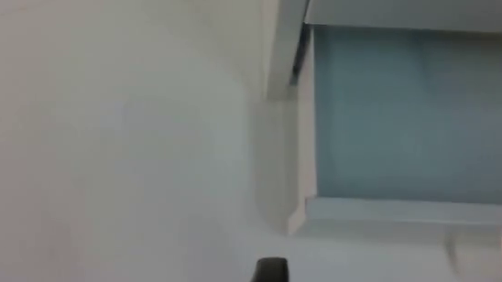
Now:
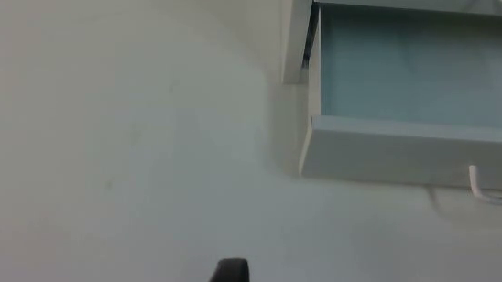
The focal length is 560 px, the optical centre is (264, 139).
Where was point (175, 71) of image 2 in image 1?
[130, 86]
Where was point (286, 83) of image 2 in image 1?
[270, 99]
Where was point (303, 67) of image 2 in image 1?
[292, 83]
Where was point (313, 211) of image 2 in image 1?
[305, 280]
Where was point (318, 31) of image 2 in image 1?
[310, 53]
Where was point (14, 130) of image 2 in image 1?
out of view
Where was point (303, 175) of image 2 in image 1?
[293, 235]
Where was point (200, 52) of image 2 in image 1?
[161, 57]
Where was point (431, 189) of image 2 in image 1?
[449, 243]
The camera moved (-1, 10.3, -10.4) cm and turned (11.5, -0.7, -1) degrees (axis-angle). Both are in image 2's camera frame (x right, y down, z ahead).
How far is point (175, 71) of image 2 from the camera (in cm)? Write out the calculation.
Match in image 1: (130, 86)
Lens distortion: small
Without the rotation = (130, 86) rotated by (-11.5, 0.7, 1) degrees = (137, 196)
Disparity in y = 196 - 71 = 125 px
Pixels from centre = 196 - 139 = 57 px
Depth = (focal length × move down - pixels from centre × move ahead) / disparity = (560 × 10.3 - 57 × (-10.4)) / 125 = (5768 - (-592.8)) / 125 = 6360.8 / 125 = 50.9 cm
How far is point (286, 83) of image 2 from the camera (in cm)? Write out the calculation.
Match in image 1: (270, 99)
Lens distortion: small
Without the rotation = (270, 99) rotated by (-11.5, 0.7, 1) degrees = (277, 212)
Disparity in y = 212 - 83 = 129 px
Pixels from centre = 212 - 139 = 73 px
Depth = (focal length × move down - pixels from centre × move ahead) / disparity = (560 × 10.3 - 73 × (-10.4)) / 129 = (5768 - (-759.2)) / 129 = 6527.2 / 129 = 50.6 cm
